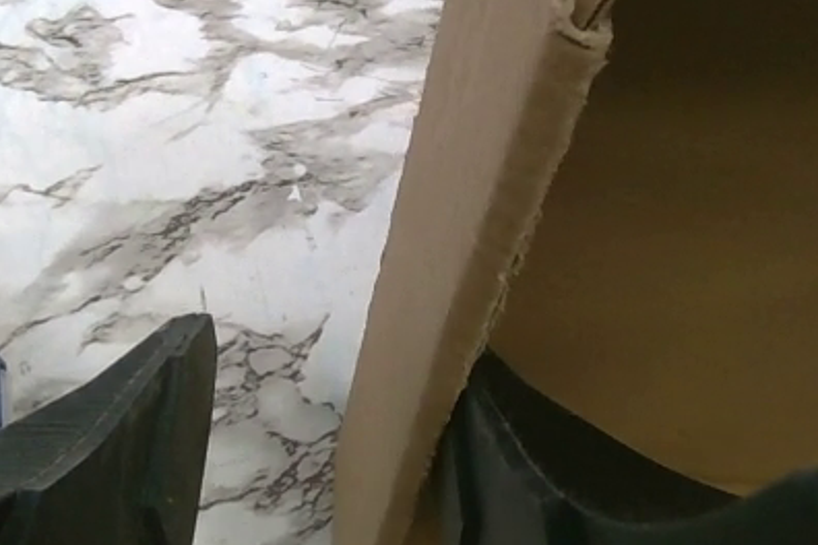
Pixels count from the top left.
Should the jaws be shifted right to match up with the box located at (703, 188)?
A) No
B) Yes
B) Yes
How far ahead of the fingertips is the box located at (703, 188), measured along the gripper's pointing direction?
2.6 centimetres
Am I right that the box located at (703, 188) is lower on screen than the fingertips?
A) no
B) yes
A) no
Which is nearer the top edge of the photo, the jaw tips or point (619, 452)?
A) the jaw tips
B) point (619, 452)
A) the jaw tips
